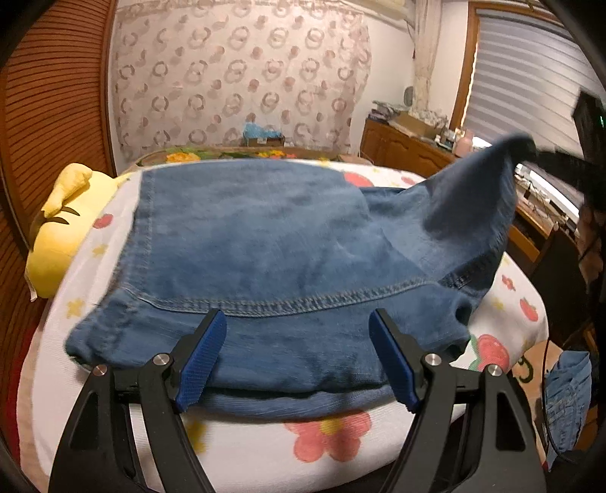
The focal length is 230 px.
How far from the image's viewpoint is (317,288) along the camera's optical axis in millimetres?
176

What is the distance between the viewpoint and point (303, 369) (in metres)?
0.126

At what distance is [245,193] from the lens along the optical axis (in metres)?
0.232

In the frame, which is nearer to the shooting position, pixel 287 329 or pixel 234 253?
pixel 287 329

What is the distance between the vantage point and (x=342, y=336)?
0.483 feet

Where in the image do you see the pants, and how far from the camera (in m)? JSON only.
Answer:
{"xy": [265, 258], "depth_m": 0.185}

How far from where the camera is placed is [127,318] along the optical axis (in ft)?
0.364

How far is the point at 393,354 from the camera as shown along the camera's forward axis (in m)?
0.078

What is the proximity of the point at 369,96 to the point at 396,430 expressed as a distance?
8.192 ft

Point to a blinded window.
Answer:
(530,76)

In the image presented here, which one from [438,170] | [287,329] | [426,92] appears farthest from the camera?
[426,92]

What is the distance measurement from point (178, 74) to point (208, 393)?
217.1cm

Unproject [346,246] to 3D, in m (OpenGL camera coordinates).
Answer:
(0.046, 0.006, -0.213)

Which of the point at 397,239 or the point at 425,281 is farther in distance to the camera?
the point at 397,239

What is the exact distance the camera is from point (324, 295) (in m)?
0.171

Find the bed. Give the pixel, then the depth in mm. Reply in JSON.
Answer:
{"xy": [265, 448], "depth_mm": 102}

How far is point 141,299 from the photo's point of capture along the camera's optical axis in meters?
0.126

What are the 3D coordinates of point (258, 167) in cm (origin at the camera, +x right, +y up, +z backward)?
(-4.5, 9.9, -25.4)

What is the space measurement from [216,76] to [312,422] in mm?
2165

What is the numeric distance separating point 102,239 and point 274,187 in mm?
220
